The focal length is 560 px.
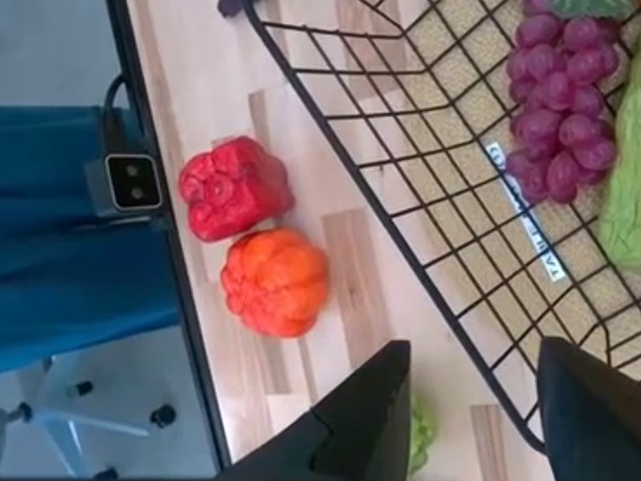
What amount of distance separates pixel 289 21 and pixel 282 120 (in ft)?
0.23

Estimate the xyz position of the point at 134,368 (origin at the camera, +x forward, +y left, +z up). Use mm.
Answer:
(1867, 570, -406)

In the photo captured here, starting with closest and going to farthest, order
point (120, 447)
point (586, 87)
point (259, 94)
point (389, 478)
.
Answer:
1. point (389, 478)
2. point (586, 87)
3. point (259, 94)
4. point (120, 447)

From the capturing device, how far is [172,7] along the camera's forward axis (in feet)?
1.56

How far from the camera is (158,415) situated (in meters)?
1.79

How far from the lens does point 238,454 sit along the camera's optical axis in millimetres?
507

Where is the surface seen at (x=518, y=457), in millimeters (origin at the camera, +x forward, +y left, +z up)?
(369, -138, -153)

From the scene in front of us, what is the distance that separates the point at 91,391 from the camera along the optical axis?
1992 millimetres

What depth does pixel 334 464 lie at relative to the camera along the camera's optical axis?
60 mm

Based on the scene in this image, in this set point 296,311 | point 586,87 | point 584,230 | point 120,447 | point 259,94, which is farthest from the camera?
point 120,447

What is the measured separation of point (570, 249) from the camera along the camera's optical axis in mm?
333

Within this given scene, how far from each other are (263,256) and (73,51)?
159.8 centimetres

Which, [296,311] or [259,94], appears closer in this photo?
[296,311]

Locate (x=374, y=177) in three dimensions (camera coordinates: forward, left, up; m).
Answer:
(0.401, -0.040, 0.044)

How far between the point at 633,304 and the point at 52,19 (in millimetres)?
1862

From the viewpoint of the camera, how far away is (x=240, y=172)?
0.38 m

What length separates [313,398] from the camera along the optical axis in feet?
1.49

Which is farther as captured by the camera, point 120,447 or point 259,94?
point 120,447

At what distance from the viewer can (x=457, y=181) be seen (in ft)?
1.21

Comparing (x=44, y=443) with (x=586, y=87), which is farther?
(x=44, y=443)

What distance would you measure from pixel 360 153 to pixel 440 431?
0.21 metres

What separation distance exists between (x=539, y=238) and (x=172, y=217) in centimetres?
30.8

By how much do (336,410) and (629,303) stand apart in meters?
0.31
